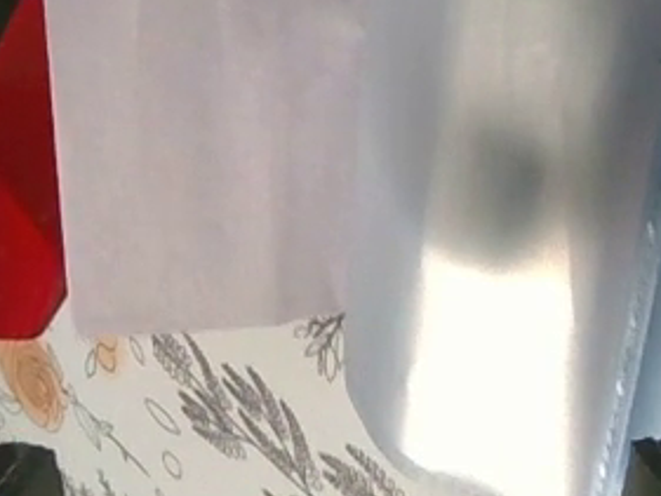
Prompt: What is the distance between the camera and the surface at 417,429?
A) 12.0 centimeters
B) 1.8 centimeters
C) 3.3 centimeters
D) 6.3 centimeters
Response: A

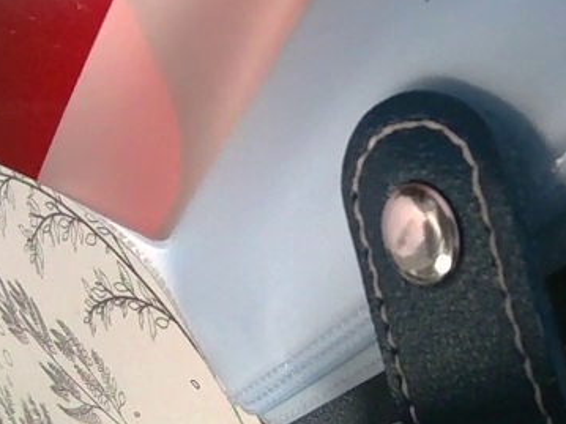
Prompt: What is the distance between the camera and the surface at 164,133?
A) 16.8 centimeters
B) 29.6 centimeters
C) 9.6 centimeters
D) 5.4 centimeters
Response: C

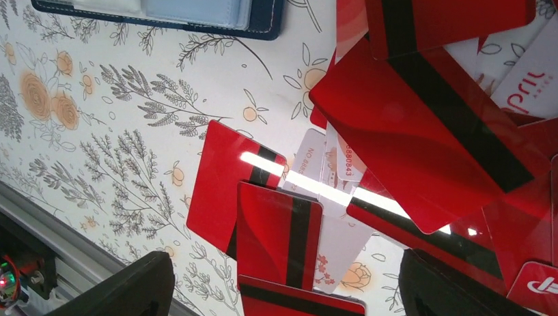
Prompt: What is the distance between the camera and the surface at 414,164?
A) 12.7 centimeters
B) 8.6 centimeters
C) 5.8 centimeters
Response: A

